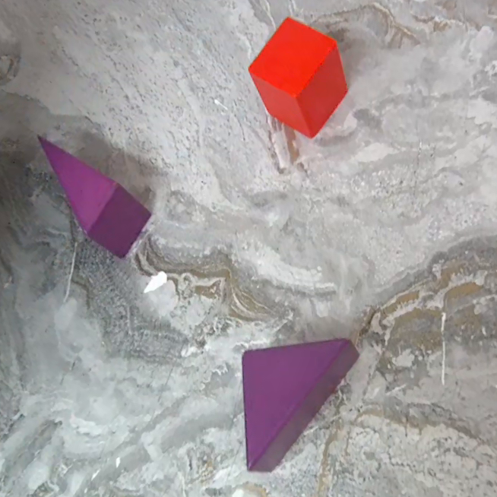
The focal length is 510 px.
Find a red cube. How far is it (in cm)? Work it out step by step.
Location: (295, 71)
Opposite edges: (263, 48), (338, 103)
Size in the image = sqrt((338 - 263)**2 + (103 - 48)**2) = 93 px
True size ~ 4.0 cm
Depth = focal length * true size / size in the image = 510 * 4.0 / 93 = 21.9 cm
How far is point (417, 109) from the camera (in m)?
0.235
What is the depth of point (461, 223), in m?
0.216
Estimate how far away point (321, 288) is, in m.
0.225
